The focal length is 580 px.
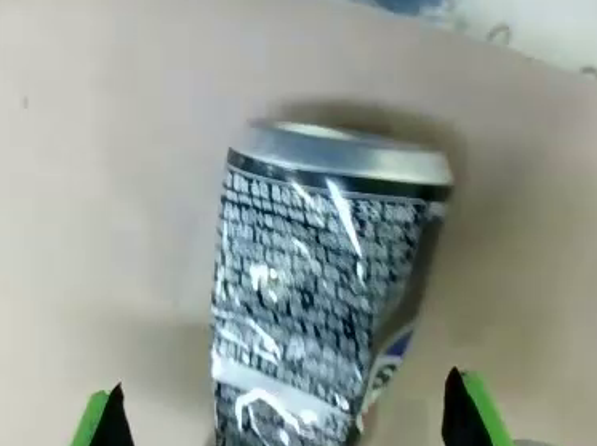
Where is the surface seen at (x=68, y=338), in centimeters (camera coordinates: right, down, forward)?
(-7.7, 3.8, 18.3)

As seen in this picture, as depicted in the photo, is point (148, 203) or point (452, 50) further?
point (148, 203)

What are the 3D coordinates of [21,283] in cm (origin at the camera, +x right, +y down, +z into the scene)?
(-9.3, 2.0, 18.2)

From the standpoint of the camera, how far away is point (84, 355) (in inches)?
7.22

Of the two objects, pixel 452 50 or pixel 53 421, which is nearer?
pixel 452 50

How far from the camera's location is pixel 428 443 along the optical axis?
171 mm

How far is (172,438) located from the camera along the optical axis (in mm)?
185

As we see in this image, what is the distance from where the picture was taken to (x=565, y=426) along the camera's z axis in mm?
162

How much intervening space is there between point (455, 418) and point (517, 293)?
46 mm

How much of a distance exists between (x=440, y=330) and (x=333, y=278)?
56 mm

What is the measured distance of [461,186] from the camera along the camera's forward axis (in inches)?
6.07

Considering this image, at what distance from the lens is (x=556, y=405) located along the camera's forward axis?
162 mm

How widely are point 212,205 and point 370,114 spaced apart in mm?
51

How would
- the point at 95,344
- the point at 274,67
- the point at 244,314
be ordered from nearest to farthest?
1. the point at 244,314
2. the point at 274,67
3. the point at 95,344

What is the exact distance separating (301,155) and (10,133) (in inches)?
4.19

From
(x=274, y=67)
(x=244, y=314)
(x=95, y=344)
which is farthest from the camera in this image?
(x=95, y=344)

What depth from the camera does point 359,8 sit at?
14.9 centimetres

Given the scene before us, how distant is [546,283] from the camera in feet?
0.51

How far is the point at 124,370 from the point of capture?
0.18m

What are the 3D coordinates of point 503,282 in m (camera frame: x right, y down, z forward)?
(0.058, 0.016, 0.157)

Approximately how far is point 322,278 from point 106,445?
0.202 ft

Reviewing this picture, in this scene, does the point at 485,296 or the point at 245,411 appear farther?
the point at 485,296

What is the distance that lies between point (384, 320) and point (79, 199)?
0.10 meters
